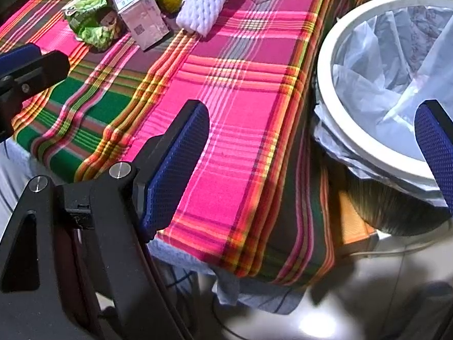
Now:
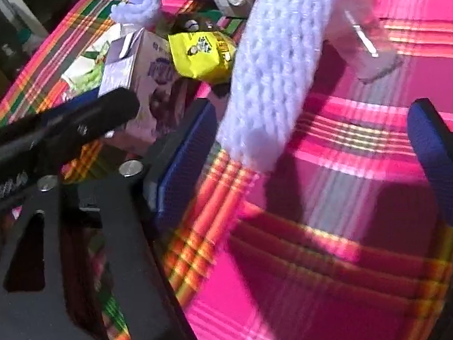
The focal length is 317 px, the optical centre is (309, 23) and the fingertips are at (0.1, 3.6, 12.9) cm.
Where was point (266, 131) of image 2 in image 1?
[204, 13]
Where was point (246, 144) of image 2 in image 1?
[194, 17]
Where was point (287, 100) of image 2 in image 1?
out of view
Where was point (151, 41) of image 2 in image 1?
out of view
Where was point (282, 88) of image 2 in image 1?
out of view
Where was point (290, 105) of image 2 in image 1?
[217, 2]
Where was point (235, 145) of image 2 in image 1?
[188, 17]
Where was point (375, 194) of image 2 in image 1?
[260, 44]
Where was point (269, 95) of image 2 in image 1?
out of view
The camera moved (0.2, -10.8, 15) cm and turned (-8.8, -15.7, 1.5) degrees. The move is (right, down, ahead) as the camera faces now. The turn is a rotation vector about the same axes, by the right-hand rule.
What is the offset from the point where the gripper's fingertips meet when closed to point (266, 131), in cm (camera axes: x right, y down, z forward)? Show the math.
In image 1: (204, 13)
Lens distortion: small
With the camera's turn undone = (204, 13) rotated by (8.8, 15.7, -1.5) degrees = (293, -33)
Disparity in y = -33 − 131 = -164 px
Pixels from centre = -33 − 23 = -56 px
Depth = (focal length × move down − pixels from centre × move ahead) ÷ disparity = (317 × (-10.8) − (-56) × 15) ÷ (-164) = (-3423.6 − (-840)) ÷ (-164) = -2583.6 ÷ (-164) = 15.8 cm
Right of the camera ≈ -2.3 cm
Down from the camera ≈ 5.6 cm
Offset = (right, down, depth) − fingertips = (-2.3, 5.6, 15.8) − (0.1, 3.6, 12.9) = (-2.4, 2.0, 2.9) cm
Is that point where the fingertips would close? no
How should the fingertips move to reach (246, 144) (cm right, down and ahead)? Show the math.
In image 1: (194, 17)
Lens distortion: large, but it has little effect on this depth
With the camera's turn undone = (194, 17) rotated by (8.8, 15.7, -1.5) degrees = (284, -29)
Disparity in y = -29 − 144 = -173 px
Pixels from centre = -29 − 23 = -52 px
Depth = (focal length × move down − pixels from centre × move ahead) ÷ disparity = (317 × (-10.8) − (-52) × 15) ÷ (-173) = (-3423.6 − (-780)) ÷ (-173) = -2643.6 ÷ (-173) = 15.3 cm
Right of the camera ≈ -3.3 cm
Down from the camera ≈ 6.3 cm
Offset = (right, down, depth) − fingertips = (-3.3, 6.3, 15.3) − (0.1, 3.6, 12.9) = (-3.4, 2.7, 2.4) cm
Is that point where the fingertips would close? no
